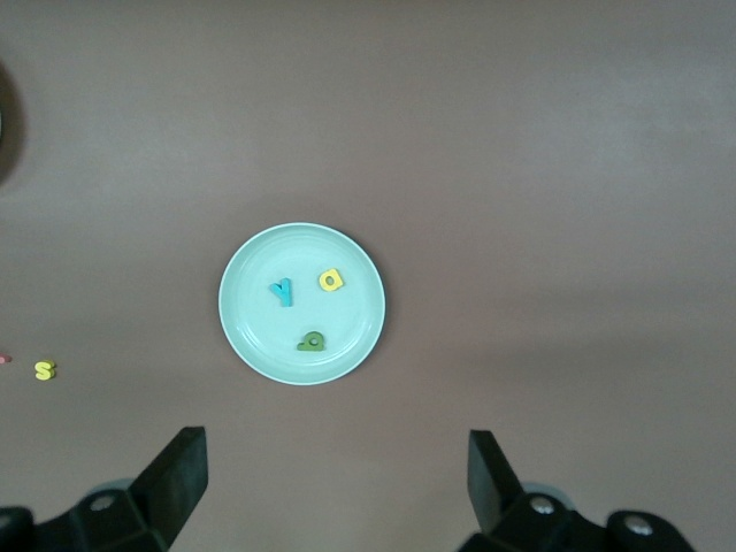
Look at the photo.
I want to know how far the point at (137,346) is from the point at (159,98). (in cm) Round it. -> 31 centimetres.
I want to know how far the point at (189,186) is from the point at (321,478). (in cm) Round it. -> 41 centimetres.
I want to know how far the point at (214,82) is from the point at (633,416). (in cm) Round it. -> 67 centimetres.
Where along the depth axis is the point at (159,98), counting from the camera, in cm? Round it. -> 52 centimetres.
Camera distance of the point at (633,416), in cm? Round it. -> 57 centimetres.
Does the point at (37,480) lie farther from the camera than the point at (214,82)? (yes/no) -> Yes.
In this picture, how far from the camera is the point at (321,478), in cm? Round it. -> 60 centimetres.
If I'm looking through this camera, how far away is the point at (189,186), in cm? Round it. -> 54 centimetres.
